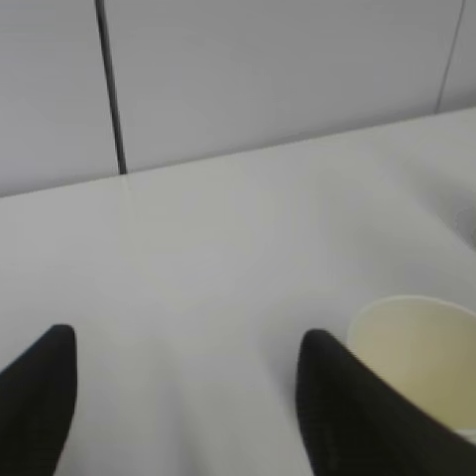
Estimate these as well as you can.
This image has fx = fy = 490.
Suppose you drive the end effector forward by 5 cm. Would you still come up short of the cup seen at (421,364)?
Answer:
yes
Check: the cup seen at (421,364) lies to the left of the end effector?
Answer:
no
